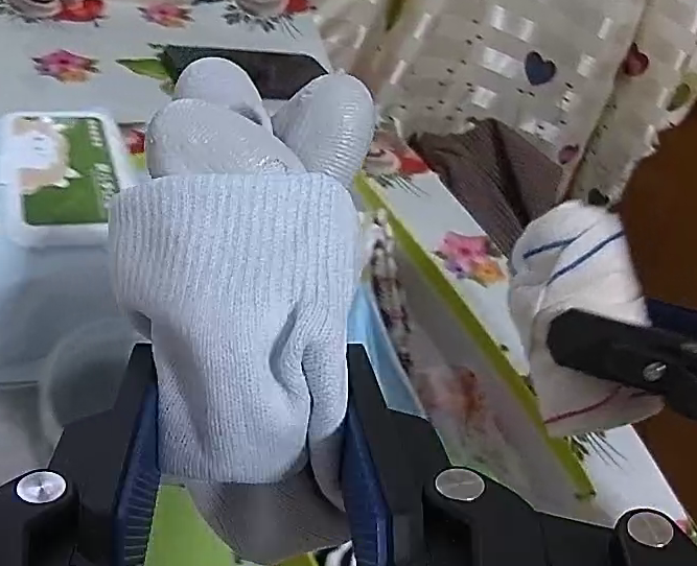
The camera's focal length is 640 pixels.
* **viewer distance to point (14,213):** 25 cm
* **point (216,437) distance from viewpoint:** 10 cm
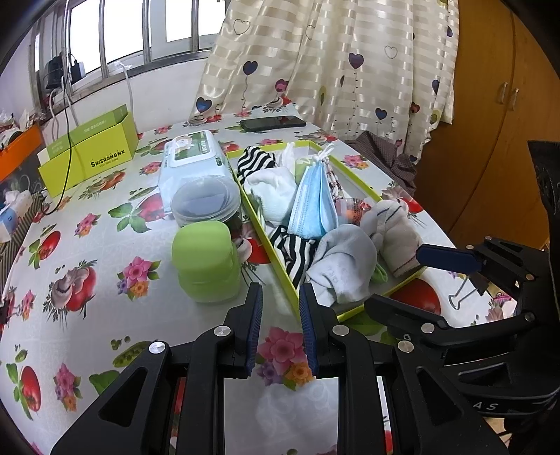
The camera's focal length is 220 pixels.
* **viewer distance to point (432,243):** 24 cm
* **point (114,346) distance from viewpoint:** 14 cm
